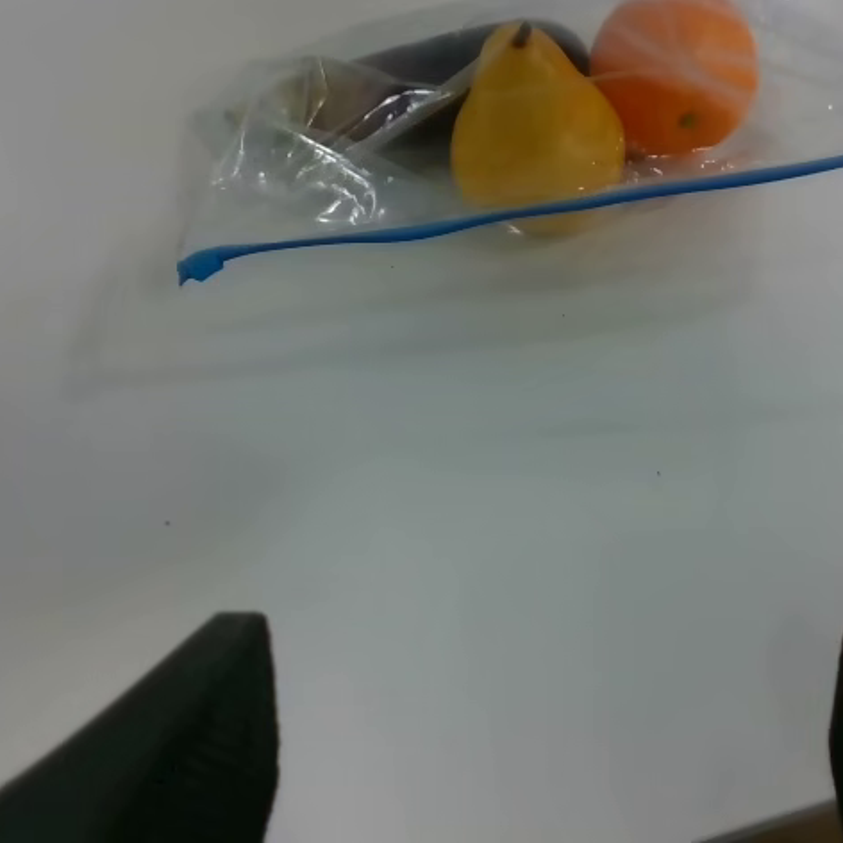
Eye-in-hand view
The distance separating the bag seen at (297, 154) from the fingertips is 41.9 cm.
